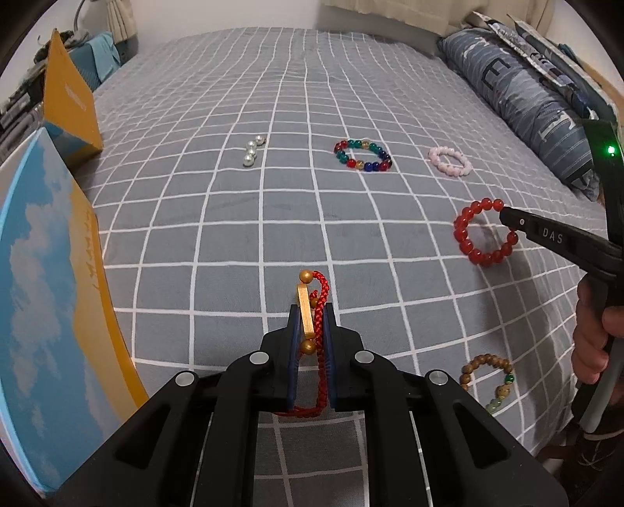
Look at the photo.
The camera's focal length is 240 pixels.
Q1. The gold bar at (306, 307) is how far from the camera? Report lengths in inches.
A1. 5 inches.

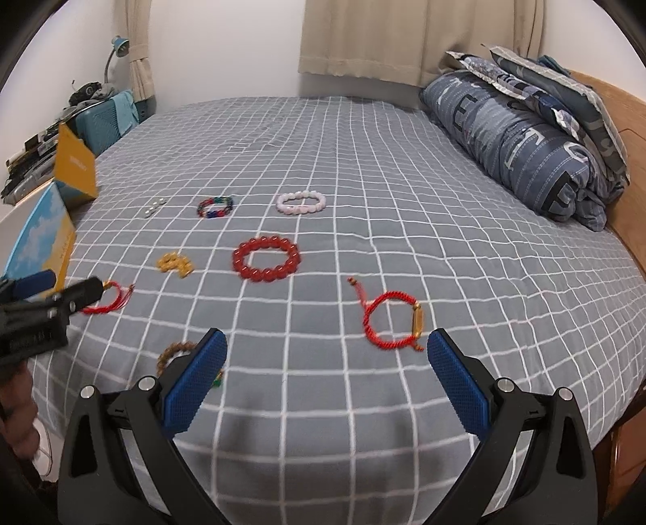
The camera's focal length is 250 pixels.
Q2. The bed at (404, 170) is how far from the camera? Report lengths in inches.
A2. 22 inches.

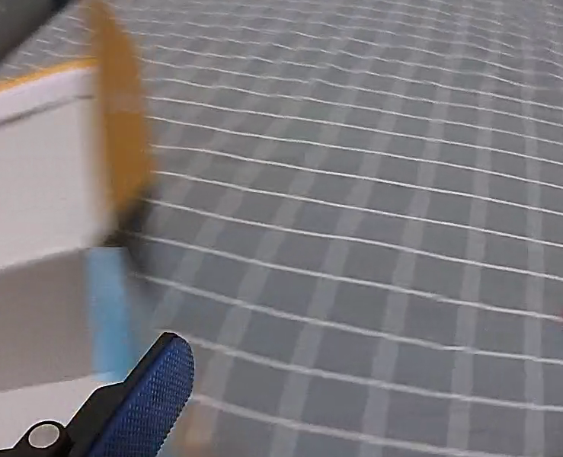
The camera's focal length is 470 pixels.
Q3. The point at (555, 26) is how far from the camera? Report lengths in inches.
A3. 24 inches.

